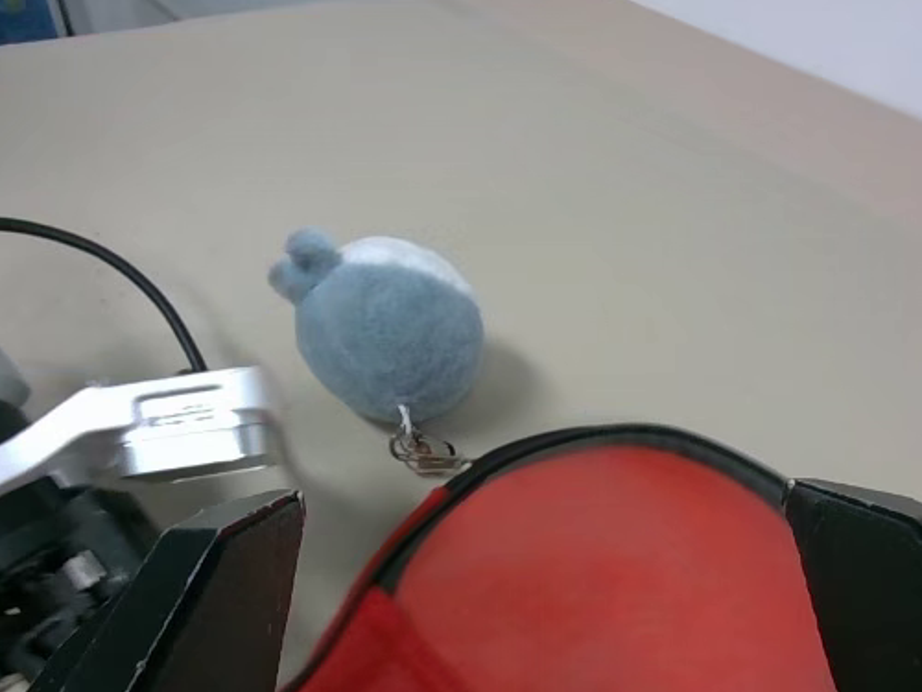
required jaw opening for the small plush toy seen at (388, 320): 0.073 meters
